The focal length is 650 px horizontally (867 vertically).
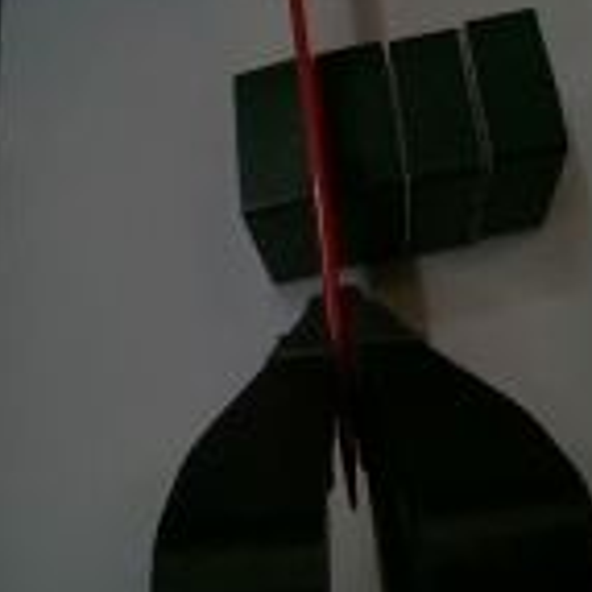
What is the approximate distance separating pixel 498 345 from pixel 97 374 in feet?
0.414

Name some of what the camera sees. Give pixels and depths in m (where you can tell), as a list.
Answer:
- white board (126, 167): 0.230 m
- sushi roll (420, 142): 0.171 m
- red strip (308, 84)

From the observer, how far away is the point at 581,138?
0.209m

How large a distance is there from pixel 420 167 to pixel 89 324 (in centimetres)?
11.6

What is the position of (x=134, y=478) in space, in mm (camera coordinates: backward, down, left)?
(-201, 41, 49)

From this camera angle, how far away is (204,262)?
0.217m

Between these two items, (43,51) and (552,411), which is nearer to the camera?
(552,411)

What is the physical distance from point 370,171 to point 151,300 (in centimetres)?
8.5

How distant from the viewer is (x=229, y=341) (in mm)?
208

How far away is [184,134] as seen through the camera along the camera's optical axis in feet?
0.757

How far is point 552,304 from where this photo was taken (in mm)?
196

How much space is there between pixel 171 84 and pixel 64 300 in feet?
0.227

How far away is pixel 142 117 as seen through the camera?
0.771 feet

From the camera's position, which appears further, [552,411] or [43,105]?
[43,105]

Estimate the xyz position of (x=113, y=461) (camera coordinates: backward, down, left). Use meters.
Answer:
(-0.203, 0.038, 0.056)

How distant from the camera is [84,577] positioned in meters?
0.196

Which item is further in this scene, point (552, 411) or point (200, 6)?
point (200, 6)

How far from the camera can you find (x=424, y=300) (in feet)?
0.662
